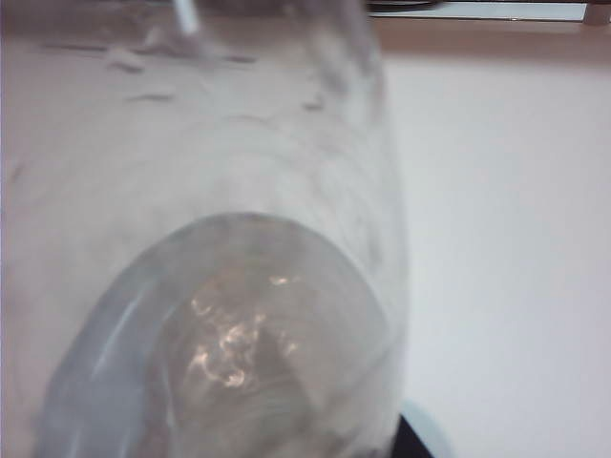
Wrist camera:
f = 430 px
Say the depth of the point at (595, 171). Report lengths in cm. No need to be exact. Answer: It's about 29 centimetres away.
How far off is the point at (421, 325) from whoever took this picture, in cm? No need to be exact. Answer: About 22 centimetres.
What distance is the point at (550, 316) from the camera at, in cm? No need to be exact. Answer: Around 21 centimetres.
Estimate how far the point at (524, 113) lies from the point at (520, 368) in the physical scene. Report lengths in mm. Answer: My estimate is 230 millimetres.
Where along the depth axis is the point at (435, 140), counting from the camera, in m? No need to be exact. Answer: The depth is 0.34 metres.
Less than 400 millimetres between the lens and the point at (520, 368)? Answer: Yes
